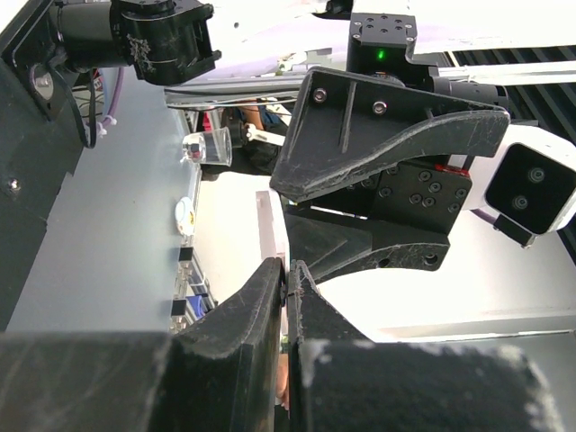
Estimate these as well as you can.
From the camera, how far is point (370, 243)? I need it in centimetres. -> 21.0 centimetres
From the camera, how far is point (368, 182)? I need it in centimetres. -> 22.8 centimetres
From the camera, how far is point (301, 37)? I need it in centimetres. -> 72.4 centimetres
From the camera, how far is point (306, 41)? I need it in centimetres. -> 73.4 centimetres
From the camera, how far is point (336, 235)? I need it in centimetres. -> 20.9 centimetres
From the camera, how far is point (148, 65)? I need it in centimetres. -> 38.9 centimetres
